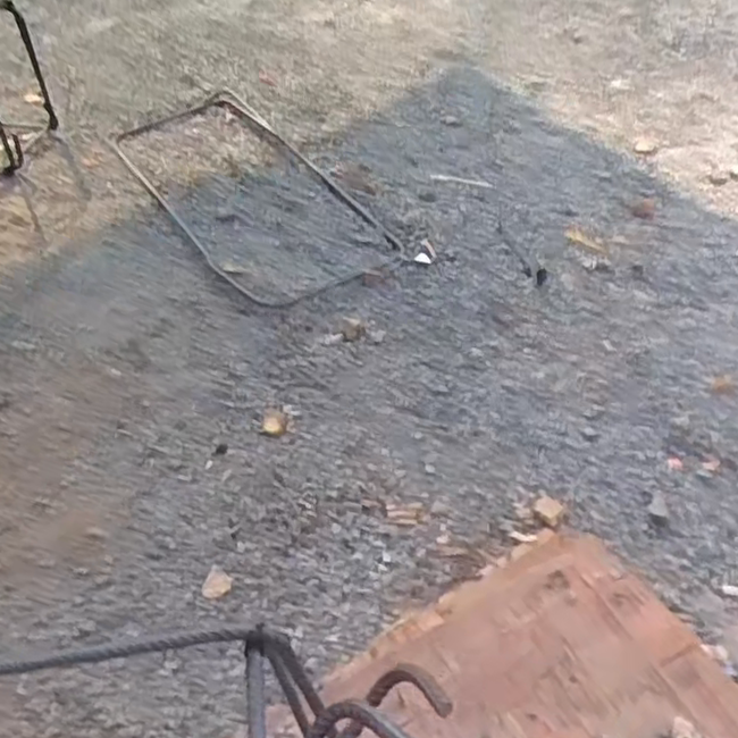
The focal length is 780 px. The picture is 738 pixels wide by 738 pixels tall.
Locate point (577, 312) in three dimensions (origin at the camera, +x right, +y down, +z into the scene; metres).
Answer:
(0.303, -0.082, 1.130)

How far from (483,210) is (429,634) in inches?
29.54

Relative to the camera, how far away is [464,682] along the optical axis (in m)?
0.733

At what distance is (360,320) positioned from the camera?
1117 mm

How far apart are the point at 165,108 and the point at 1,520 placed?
920 millimetres

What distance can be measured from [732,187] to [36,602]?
123.4 centimetres

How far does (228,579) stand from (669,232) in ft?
2.894

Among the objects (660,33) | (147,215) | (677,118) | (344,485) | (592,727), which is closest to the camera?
(592,727)

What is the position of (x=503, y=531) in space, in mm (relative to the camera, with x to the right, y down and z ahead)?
(150, 182, 867)

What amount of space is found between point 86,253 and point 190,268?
6.96 inches

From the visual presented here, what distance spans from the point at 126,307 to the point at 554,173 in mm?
762

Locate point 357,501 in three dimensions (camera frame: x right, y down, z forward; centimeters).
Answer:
(-1.4, 15.5, 90.7)

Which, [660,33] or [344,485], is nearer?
[344,485]

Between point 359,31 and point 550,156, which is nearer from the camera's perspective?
point 550,156

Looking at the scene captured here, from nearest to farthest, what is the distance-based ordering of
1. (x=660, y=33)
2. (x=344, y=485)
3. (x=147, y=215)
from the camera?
1. (x=344, y=485)
2. (x=147, y=215)
3. (x=660, y=33)

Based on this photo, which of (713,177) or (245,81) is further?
(245,81)

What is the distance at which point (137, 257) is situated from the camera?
48.79 inches

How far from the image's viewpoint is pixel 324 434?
987 millimetres

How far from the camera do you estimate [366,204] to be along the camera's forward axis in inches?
51.39

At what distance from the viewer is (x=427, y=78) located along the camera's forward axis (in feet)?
5.116

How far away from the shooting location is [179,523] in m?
0.907

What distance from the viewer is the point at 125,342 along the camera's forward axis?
1.118 metres

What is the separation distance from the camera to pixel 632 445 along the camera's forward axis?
37.49 inches
